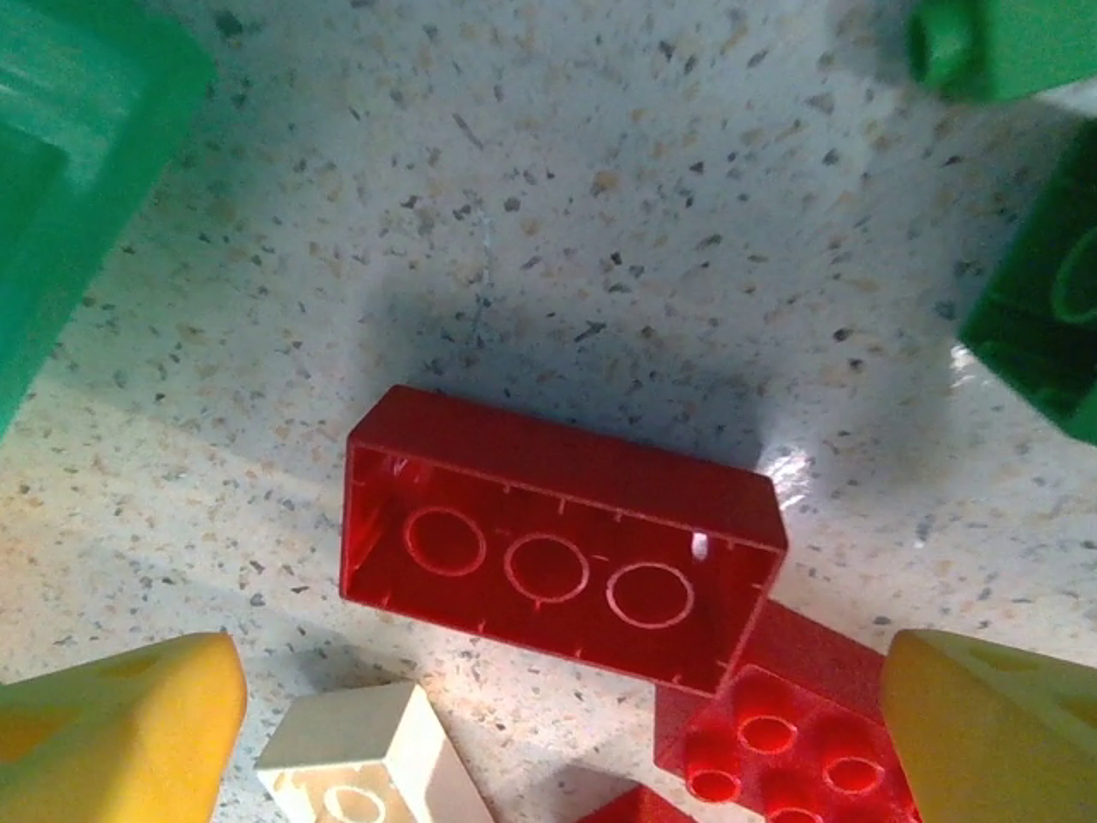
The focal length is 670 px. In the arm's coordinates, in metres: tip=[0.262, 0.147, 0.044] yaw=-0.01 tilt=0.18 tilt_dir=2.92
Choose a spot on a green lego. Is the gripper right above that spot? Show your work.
Green lego: pixel (105, 81)
Spot straight below the gripper: (576, 600)
Error right in the picture ~ -0.046 m
Error up in the picture ~ 0.074 m
Picture right, in the arm's axes = (cos(yaw), sin(yaw)) = (cos(-0.01), sin(-0.01)) = (1.000, -0.010)
Picture up, in the arm's axes = (-sin(yaw), cos(yaw)) = (0.010, 1.000)
Move = error right * picture right + error up * picture up = -0.046 * (1.000, -0.010) + 0.074 * (0.010, 1.000) = (-0.045, 0.074) m
New position = tip + move = (0.262, 0.147) + (-0.045, 0.074) = (0.217, 0.221) m
Length of the move = sqrt((-0.045)**2 + 0.074**2) = 0.087 m
Lined up (within 0.02 m)? 0.087 >= 0.02, so no
